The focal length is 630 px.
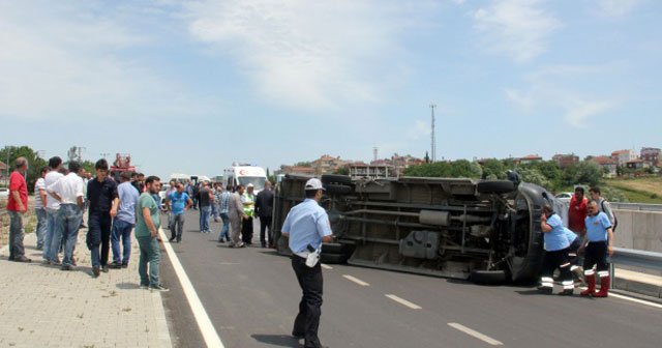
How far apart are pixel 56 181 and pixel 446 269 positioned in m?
7.46

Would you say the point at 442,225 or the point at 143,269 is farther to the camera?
the point at 442,225

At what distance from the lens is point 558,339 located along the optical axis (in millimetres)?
7328

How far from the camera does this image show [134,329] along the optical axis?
6.96 metres

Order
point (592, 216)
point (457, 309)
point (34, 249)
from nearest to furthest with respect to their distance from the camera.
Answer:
1. point (457, 309)
2. point (592, 216)
3. point (34, 249)

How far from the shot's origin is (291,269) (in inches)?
512

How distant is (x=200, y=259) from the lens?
1436 cm

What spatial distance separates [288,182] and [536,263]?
7.19 metres

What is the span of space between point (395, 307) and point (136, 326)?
12.4 ft

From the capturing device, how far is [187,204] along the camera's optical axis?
18.7 m

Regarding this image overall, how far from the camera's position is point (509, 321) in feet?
27.2

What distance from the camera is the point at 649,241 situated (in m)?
18.0

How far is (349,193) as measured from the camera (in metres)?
14.6

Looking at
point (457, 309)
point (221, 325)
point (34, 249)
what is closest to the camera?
point (221, 325)

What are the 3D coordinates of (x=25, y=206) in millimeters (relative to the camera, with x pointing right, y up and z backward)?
(-5694, -607, -11734)

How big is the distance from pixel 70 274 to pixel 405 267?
650 cm

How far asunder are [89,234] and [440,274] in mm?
6613

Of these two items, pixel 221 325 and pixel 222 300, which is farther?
pixel 222 300

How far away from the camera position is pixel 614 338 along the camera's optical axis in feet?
24.5

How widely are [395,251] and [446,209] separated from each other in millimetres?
1665

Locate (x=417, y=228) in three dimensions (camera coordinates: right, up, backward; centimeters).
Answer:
(181, -114, -1322)

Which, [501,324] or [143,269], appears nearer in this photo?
[501,324]

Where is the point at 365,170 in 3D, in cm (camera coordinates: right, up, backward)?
(134, 14, -2436)
